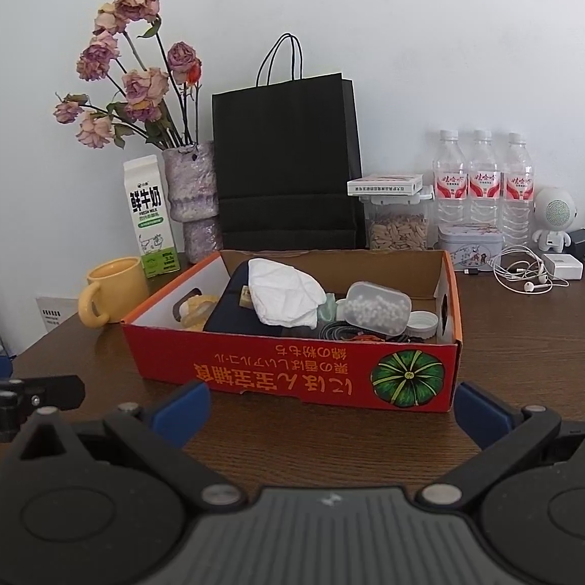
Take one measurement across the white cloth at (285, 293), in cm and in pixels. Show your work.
True size ~ 8.0 cm
Opposite edges: (249, 289), (326, 299)
Apparent size = sqrt((326 - 249)**2 + (299 - 289)**2) = 78 px
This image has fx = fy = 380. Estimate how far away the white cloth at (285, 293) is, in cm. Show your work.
Depth = focal length * true size / apparent size = 380 * 8.0 / 78 = 39.0 cm
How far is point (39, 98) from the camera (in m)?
0.765
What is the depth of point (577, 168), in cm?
58.7
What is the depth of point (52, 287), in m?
1.055
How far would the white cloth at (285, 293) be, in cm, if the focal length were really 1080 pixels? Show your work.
Depth = focal length * true size / apparent size = 1080 * 8.0 / 78 = 110.8 cm
